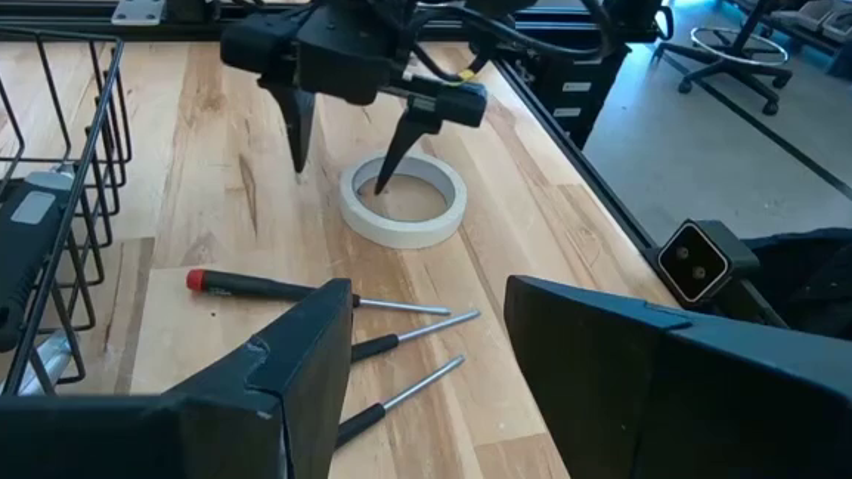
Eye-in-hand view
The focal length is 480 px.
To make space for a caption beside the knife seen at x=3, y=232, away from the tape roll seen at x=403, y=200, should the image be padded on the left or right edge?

Left

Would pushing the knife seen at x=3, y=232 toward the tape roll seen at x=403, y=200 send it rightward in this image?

Yes

